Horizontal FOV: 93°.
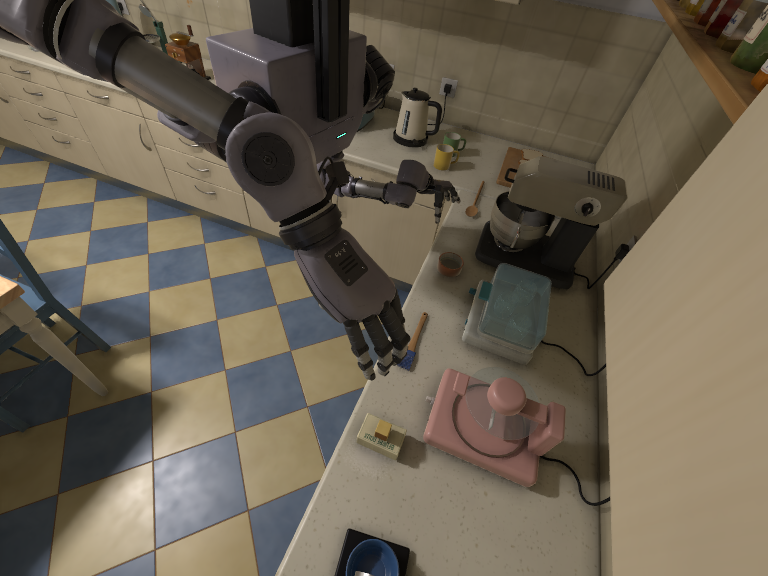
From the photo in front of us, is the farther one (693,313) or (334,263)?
(334,263)

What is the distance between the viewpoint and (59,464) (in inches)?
59.91

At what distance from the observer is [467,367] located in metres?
1.01

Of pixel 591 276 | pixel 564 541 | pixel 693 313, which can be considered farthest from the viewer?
pixel 591 276

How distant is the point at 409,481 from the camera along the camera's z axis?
800 millimetres

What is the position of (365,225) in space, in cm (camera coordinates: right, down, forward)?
(-10.3, -34.7, 200.9)

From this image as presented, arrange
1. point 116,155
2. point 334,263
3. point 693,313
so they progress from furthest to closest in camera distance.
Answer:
point 116,155 → point 334,263 → point 693,313

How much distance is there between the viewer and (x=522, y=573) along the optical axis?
71.1 centimetres

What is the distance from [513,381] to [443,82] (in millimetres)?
1686

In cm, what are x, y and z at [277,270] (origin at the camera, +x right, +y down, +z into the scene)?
(-69.7, -11.4, 236.6)

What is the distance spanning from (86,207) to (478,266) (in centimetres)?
283.0

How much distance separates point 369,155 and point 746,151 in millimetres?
1612

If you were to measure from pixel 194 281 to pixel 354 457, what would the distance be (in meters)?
1.85

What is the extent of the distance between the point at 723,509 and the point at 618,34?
6.461 ft

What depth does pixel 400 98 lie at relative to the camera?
2.03 m

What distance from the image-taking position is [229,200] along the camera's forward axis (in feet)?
7.53

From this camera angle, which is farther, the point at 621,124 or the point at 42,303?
the point at 621,124

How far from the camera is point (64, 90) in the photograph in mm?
2174

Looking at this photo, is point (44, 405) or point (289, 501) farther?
point (44, 405)

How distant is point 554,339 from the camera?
3.610 feet

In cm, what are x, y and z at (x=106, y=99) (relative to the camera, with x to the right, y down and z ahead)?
(-160.6, -109.1, 209.4)

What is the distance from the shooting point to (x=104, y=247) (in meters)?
2.35

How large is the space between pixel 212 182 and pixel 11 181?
1776mm
